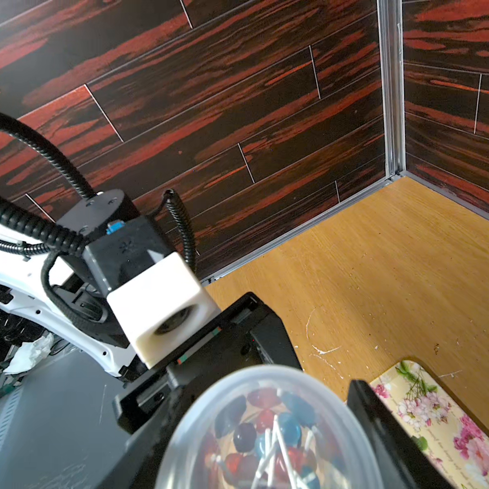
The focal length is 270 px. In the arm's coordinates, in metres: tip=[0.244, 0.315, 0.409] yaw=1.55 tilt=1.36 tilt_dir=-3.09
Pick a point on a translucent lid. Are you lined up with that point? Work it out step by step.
Translucent lid: at (308, 443)
Spot straight below the gripper: (265, 398)
Error right in the picture ≈ 0.014 m
Error up in the picture ≈ -0.016 m
Picture right, in the arm's axes = (cos(yaw), sin(yaw)) = (cos(1.55), sin(1.55)) = (0.021, 1.000)
Picture up, in the arm's axes = (-sin(yaw), cos(yaw)) = (-1.000, 0.021)
Move = error right × picture right + error up × picture up = 0.014 × (0.021, 1.000) + (-0.016) × (-1.000, 0.021) = (0.016, 0.014) m
Goal = tip + move = (0.244, 0.315) + (0.016, 0.014) = (0.260, 0.329) m
Length of the move = √(0.016² + 0.014²) = 0.021 m
Lined up (within 0.02 m)? 0.021 ≥ 0.02, so no
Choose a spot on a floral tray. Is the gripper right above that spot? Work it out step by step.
Floral tray: at (460, 450)
Spot straight below the gripper: (265, 398)
Error right in the picture ≈ 0.137 m
Error up in the picture ≈ 0.076 m (measured in the arm's xy plane; from this camera angle, the point appears below the landing spot)
Picture right, in the arm's axes = (cos(yaw), sin(yaw)) = (cos(1.55), sin(1.55)) = (0.021, 1.000)
Picture up, in the arm's axes = (-sin(yaw), cos(yaw)) = (-1.000, 0.021)
Move = error right × picture right + error up × picture up = 0.137 × (0.021, 1.000) + 0.076 × (-1.000, 0.021) = (-0.073, 0.139) m
Goal = tip + move = (0.244, 0.315) + (-0.073, 0.139) = (0.171, 0.454) m
Length of the move = √((-0.073)² + 0.139²) = 0.157 m
Lined up (within 0.02 m)? 0.157 ≥ 0.02, so no
